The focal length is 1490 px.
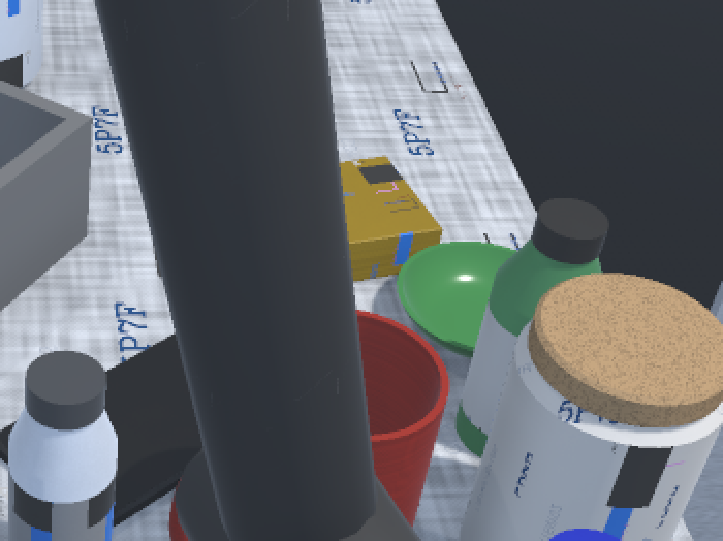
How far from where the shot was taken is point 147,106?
0.29 meters

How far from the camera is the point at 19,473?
0.55 meters

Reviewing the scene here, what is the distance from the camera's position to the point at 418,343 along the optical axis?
596 millimetres

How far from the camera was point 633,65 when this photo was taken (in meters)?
2.57

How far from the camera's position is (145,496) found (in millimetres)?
642

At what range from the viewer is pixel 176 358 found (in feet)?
2.35

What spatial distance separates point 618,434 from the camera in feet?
1.84

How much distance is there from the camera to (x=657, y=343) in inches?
22.79
